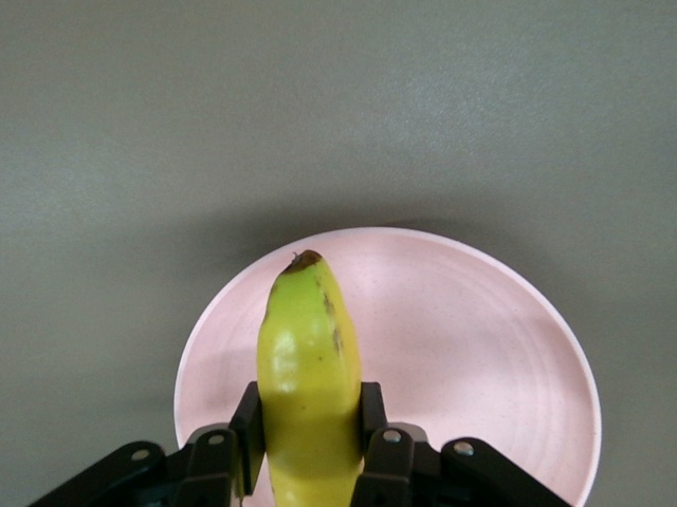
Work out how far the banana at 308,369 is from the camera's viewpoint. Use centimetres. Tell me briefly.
Depth: 13.3cm.

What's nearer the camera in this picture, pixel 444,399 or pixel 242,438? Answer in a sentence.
Pixel 242,438 is closer to the camera.

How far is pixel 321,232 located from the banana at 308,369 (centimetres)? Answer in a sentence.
They're about 8.2cm apart.

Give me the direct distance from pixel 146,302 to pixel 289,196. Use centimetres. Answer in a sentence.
They're about 9.7cm apart.

